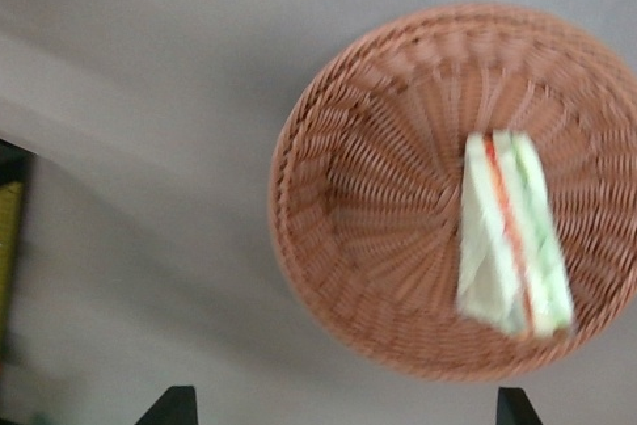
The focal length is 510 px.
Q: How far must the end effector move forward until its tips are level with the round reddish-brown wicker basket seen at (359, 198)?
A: 26.7 cm
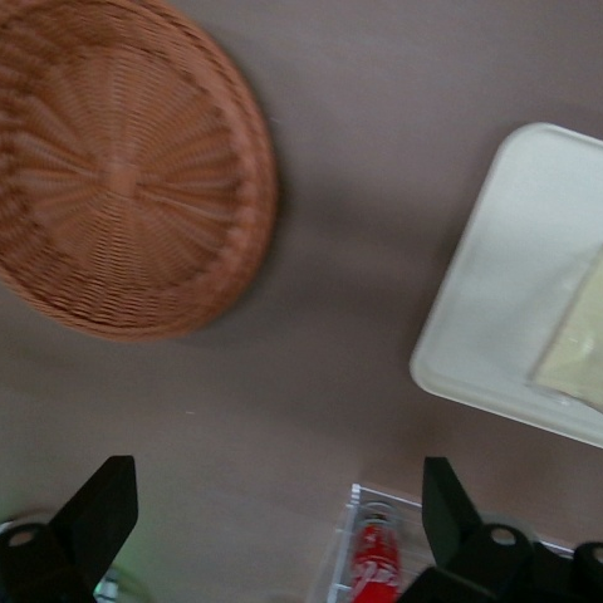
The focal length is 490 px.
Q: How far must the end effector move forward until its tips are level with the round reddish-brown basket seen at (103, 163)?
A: 30.7 cm
